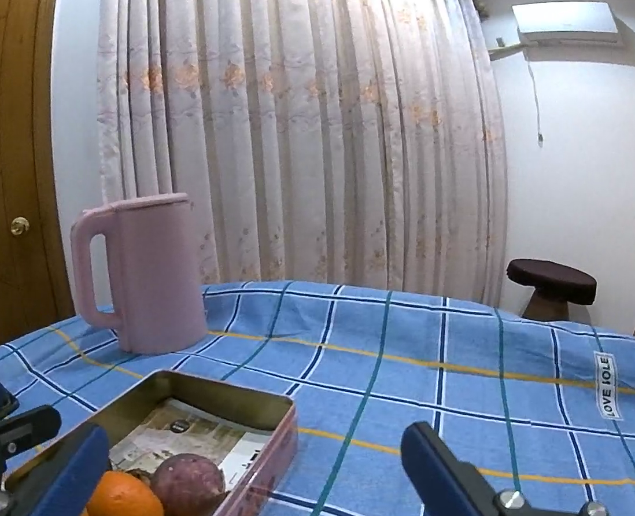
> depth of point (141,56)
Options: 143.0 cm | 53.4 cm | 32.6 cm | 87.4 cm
87.4 cm
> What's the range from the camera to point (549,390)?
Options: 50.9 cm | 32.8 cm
32.8 cm
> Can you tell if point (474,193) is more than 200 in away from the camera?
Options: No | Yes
No
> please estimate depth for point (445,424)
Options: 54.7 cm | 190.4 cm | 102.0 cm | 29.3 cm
29.3 cm
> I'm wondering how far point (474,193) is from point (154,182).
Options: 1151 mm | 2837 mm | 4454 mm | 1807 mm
1807 mm
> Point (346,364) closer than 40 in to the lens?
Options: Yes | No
Yes
